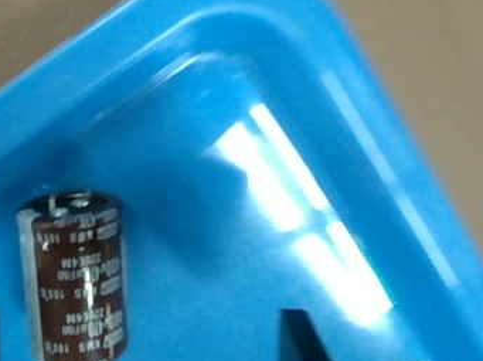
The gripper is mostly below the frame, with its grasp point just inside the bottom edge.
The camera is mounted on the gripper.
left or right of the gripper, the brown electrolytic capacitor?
Left.

